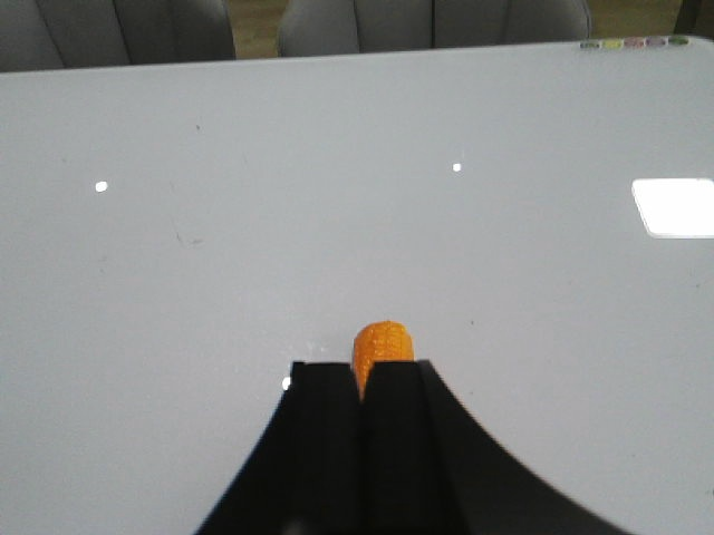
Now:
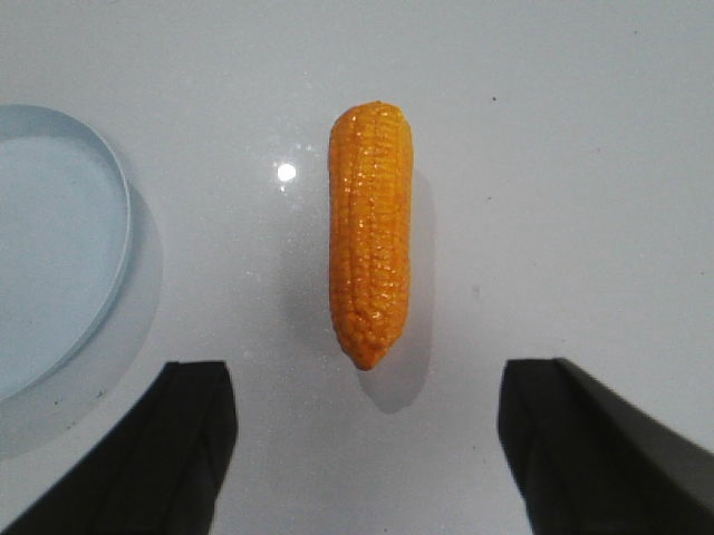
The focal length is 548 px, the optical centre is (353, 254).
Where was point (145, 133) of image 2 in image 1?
[215, 336]
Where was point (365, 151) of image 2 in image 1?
[378, 353]
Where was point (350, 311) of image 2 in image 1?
hidden
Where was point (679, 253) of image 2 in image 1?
[614, 442]
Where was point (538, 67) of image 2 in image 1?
[502, 302]
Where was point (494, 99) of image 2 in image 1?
[472, 323]
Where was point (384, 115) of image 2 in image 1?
[392, 329]
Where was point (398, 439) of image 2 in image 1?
out of view
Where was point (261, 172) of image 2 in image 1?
hidden
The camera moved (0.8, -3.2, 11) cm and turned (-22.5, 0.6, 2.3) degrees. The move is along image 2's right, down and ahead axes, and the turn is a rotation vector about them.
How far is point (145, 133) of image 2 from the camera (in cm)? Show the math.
Match in image 1: (215, 336)
Lens distortion: small
With the camera's turn undone = (215, 336) rotated by (22.5, -0.6, -2.3) degrees = (205, 123)
Disparity in x = 205 - 145 = 60 px
Pixels from centre = 205 - 353 = -148 px
Depth = (focal length · move right - pixels from centre · move ahead) / disparity = (548 · 0.8 - (-148) · 11) / 60 = (438.4 - (-1628)) / 60 = 2066.4 / 60 = 34.4 cm
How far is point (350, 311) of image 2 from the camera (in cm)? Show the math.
Match in image 1: hidden, so can't triangulate
Depth ≈ 24.7 cm
